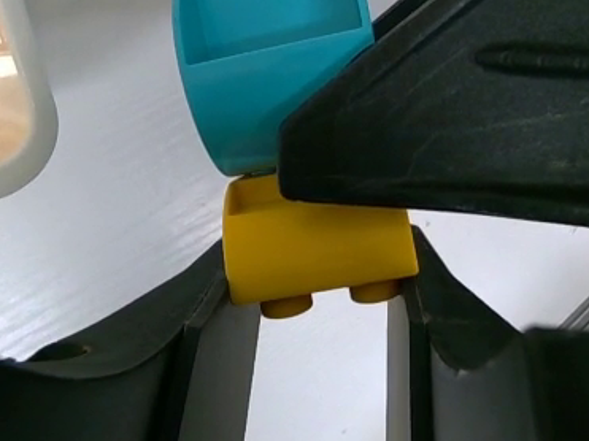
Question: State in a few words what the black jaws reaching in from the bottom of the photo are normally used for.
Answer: gripping and holding objects

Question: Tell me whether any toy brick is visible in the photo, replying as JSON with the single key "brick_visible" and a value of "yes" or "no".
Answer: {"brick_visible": "yes"}

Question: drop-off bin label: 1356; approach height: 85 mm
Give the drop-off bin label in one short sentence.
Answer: The drop-off bin label is 1356.

Question: Please tell me the depth of the yellow brick at (x=313, y=248) as seen from the camera. Measure in centimetres.
Answer: Approximately 11.1 cm

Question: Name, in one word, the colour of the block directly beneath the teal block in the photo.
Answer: Yellow

